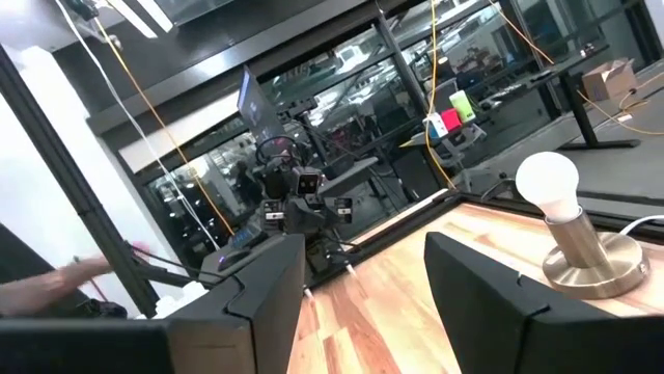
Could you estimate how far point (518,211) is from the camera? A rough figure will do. Approx. 61 cm.
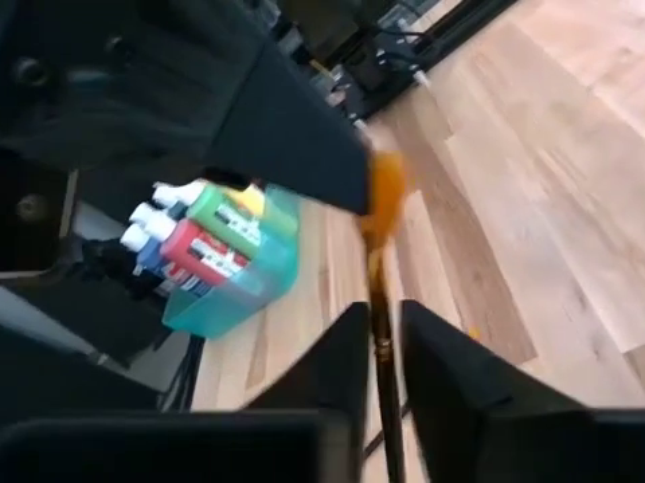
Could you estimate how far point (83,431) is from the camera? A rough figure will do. Approx. 4 cm.
